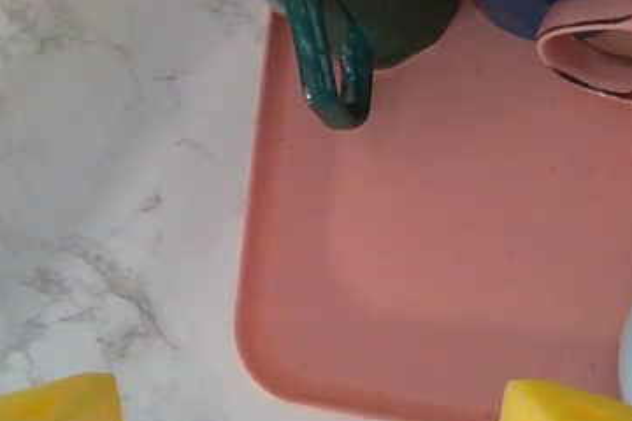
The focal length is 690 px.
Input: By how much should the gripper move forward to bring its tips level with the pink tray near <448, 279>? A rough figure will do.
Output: 18cm
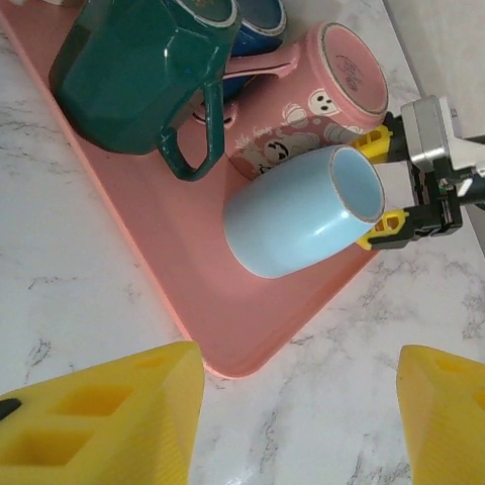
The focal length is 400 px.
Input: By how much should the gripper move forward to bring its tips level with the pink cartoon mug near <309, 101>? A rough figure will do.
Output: 21cm
